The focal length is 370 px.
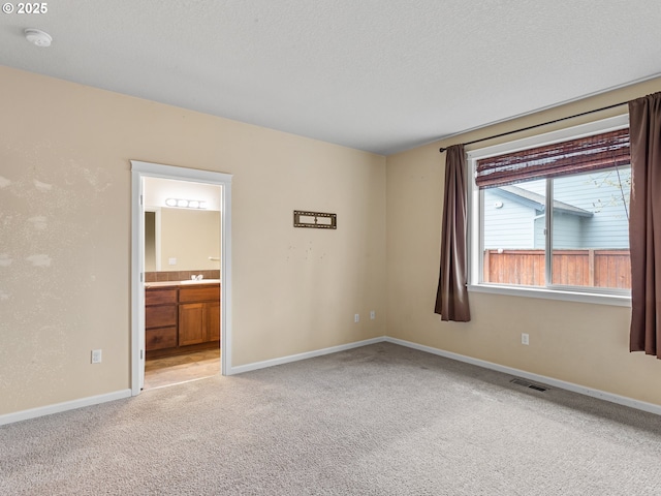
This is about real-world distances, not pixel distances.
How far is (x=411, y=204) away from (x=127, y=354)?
362 cm

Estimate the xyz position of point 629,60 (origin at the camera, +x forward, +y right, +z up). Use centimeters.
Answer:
(258, 210, 131)

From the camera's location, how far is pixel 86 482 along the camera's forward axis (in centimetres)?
200

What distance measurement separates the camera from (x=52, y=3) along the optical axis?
6.57ft

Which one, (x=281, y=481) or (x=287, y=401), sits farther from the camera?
(x=287, y=401)

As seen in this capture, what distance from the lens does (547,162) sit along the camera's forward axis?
139 inches

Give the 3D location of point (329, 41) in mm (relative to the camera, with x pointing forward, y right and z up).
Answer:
(2361, -3, 1322)

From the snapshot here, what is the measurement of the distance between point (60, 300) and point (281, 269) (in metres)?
2.05

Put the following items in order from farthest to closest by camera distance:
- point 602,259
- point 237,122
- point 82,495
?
point 237,122 > point 602,259 > point 82,495

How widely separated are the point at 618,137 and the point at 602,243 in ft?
2.95

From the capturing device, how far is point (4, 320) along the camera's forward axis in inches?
106

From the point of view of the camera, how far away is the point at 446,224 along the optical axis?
4242 millimetres

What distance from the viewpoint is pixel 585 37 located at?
7.53ft

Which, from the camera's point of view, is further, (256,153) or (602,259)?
(256,153)

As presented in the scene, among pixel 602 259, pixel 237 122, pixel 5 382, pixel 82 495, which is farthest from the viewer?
pixel 237 122

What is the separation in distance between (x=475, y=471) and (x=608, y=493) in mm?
650

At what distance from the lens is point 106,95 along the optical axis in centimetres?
312

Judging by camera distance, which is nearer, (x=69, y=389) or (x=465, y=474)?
(x=465, y=474)

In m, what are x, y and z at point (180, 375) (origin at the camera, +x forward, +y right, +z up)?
(3.80, -1.55, -1.32)

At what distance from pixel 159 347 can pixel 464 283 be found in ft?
12.1

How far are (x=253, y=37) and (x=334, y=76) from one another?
28.9 inches

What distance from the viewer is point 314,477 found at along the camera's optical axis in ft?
6.70

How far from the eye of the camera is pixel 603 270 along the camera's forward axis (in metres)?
3.24
